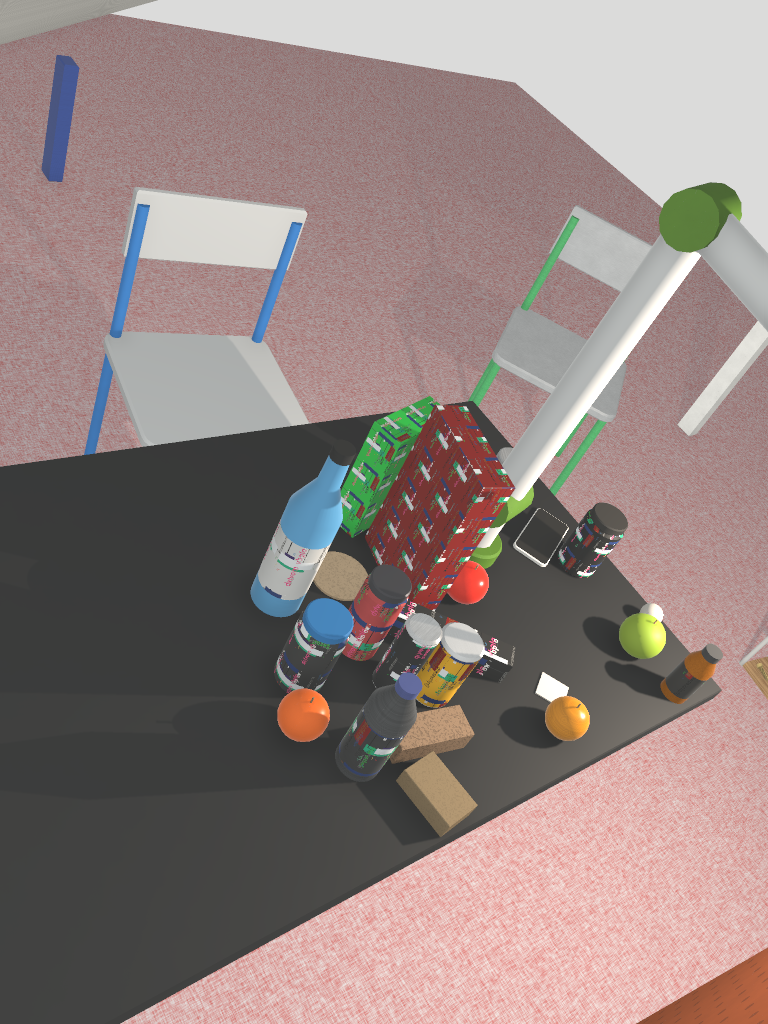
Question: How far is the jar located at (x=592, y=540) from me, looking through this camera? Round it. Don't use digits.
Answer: five feet

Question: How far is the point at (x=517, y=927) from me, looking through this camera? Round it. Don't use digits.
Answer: seven feet

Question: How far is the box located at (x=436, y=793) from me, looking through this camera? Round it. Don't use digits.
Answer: four feet

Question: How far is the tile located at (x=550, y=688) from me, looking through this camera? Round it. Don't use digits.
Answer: five feet

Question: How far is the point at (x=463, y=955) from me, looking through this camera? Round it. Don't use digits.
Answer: six feet

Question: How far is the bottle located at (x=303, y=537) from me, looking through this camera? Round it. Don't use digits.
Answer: four feet

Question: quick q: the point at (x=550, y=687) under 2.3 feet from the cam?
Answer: no

